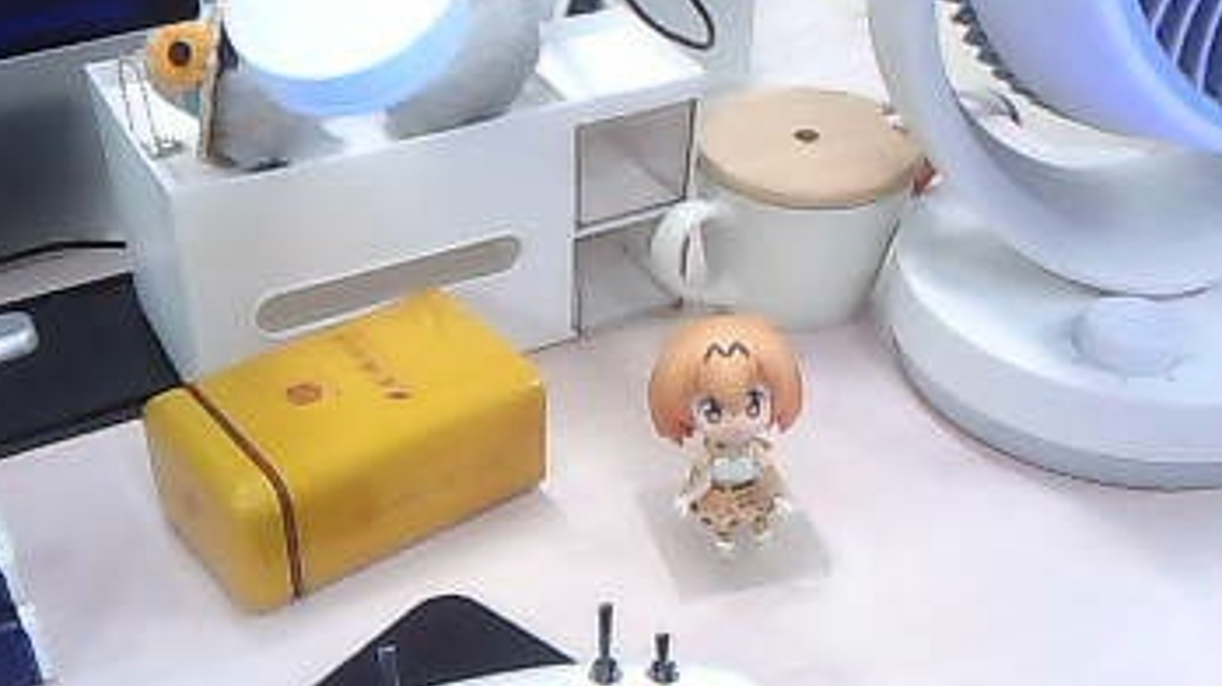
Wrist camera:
Input: how long is the thing, the yellow box at 355,439
(Unit: cm) Round it. Number only.
Output: 15
Input: Does a 7 cm opening suffice to grasp the yellow box at 355,439 across its width? Yes or no?
Output: no
